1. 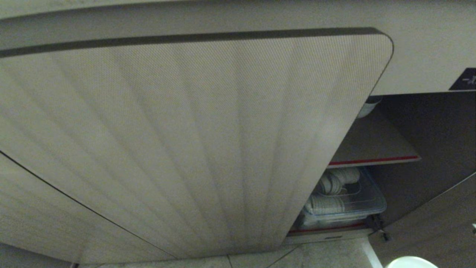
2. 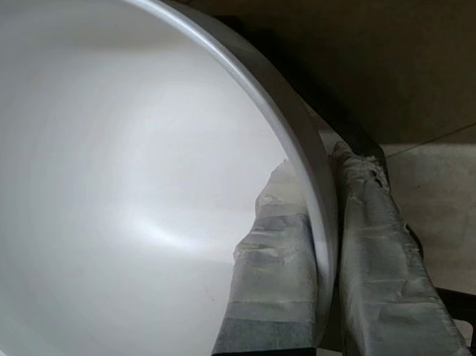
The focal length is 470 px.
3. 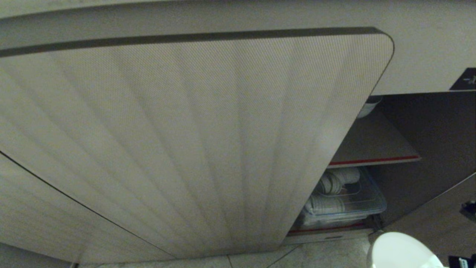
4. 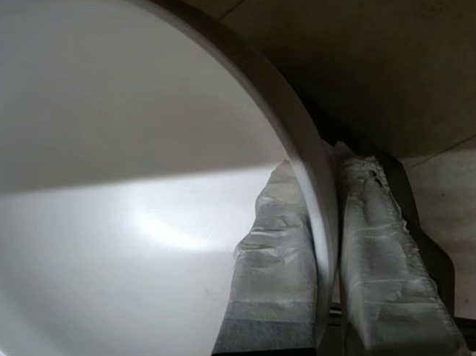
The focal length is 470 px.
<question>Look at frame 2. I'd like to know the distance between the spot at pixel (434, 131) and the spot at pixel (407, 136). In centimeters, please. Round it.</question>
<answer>approximately 4 cm</answer>
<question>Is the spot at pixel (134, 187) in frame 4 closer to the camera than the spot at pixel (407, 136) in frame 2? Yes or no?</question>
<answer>yes</answer>
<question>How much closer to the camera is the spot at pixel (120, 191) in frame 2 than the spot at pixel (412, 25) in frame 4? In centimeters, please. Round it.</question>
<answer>43 cm</answer>
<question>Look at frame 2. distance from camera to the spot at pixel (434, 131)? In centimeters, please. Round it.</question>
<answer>approximately 64 cm</answer>
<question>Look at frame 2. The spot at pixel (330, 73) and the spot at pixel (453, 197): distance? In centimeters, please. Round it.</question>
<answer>approximately 26 cm</answer>
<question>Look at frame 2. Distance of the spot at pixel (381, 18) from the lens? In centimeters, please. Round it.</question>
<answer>approximately 62 cm</answer>
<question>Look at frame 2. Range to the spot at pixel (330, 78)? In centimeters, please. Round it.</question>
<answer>approximately 68 cm</answer>
